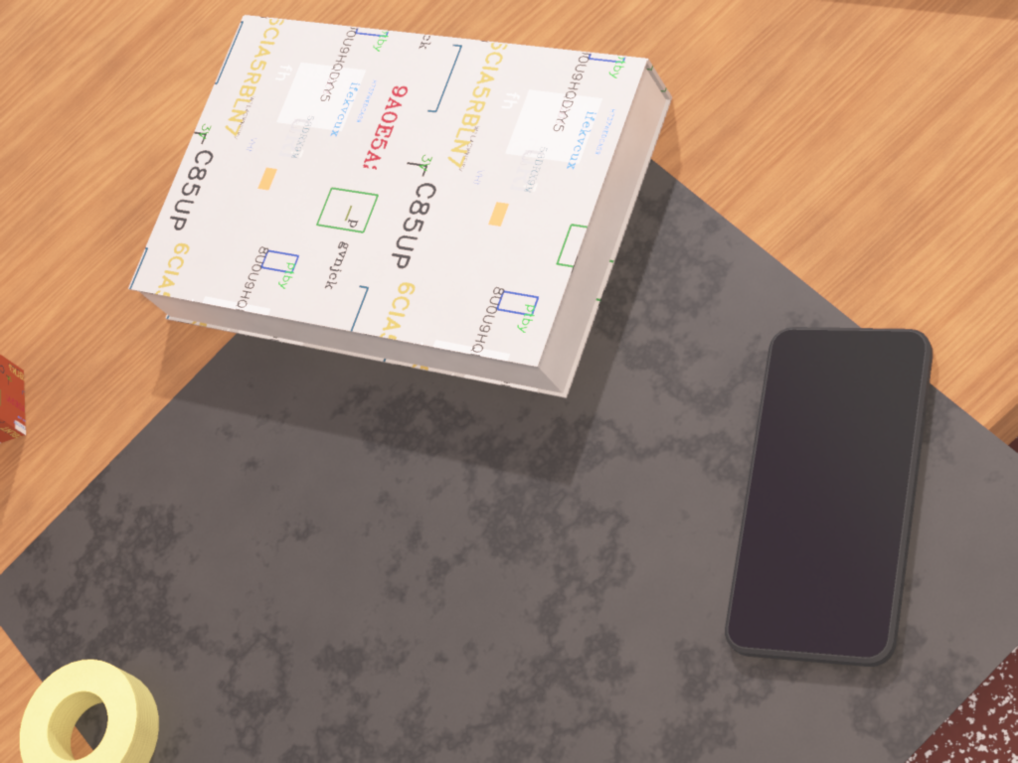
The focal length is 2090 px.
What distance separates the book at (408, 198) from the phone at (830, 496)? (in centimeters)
24.7 cm
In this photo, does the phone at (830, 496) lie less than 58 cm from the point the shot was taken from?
No
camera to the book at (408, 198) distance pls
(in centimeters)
96.5 cm
